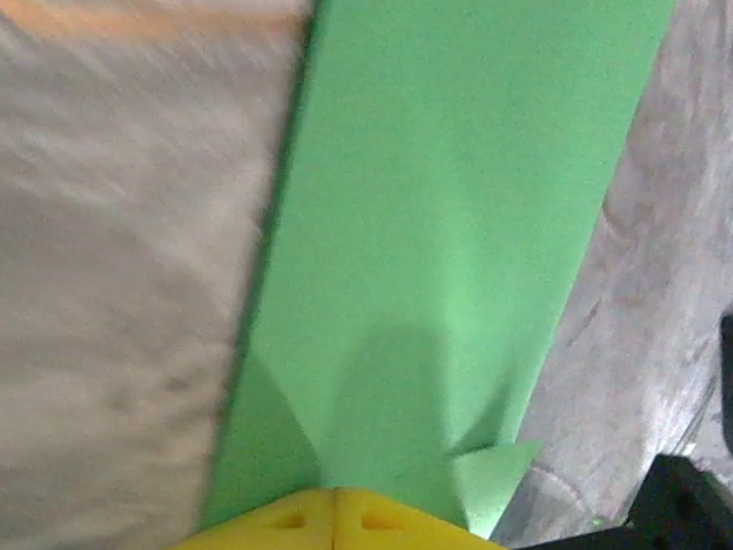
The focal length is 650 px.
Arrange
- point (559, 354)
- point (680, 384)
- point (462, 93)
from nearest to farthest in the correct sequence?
1. point (462, 93)
2. point (559, 354)
3. point (680, 384)

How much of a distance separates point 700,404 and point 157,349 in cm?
64.9

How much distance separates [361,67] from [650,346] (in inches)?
10.04

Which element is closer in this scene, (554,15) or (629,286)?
(554,15)

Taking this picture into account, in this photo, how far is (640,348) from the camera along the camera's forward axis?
267 mm

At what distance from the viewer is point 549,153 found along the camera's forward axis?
0.378 ft

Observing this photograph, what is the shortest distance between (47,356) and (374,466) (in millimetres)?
63

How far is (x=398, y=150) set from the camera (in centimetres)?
8.0

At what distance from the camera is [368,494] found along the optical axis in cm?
8.6

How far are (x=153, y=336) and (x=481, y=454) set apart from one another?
0.312ft

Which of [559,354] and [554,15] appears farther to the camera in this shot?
[559,354]

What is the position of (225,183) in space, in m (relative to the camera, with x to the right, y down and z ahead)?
(-0.013, -0.009, 0.061)

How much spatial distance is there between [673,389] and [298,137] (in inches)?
15.75

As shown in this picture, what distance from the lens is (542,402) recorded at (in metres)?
0.178

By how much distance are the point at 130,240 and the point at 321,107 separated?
0.082 ft

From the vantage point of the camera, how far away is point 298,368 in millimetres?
79

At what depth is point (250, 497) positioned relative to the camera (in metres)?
0.079

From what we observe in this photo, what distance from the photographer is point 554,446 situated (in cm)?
20.5

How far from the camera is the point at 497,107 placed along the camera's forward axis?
95 millimetres

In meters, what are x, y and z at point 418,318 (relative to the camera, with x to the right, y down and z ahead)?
(0.008, 0.006, 0.098)

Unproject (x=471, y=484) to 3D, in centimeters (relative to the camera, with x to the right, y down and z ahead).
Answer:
(2.2, 4.5, 14.0)

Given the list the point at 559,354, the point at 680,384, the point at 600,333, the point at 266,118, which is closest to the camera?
the point at 266,118

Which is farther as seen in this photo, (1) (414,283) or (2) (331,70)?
(1) (414,283)
